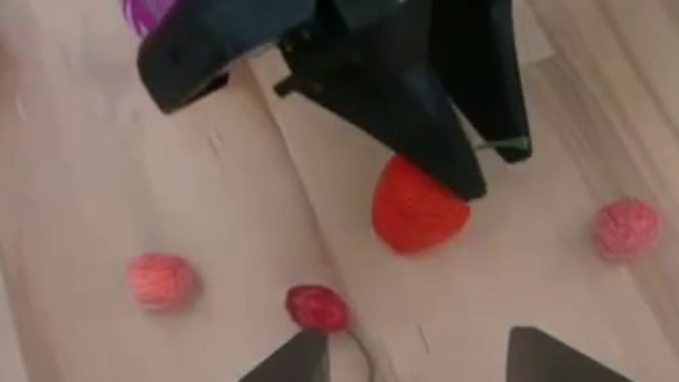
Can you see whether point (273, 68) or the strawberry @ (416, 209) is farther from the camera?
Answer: point (273, 68)
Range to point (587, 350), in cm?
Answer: roughly 26.5cm
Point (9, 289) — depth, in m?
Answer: roughly 0.299m
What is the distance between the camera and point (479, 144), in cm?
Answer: roughly 29.8cm
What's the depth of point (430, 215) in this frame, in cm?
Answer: roughly 26.4cm
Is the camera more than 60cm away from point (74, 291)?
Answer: no
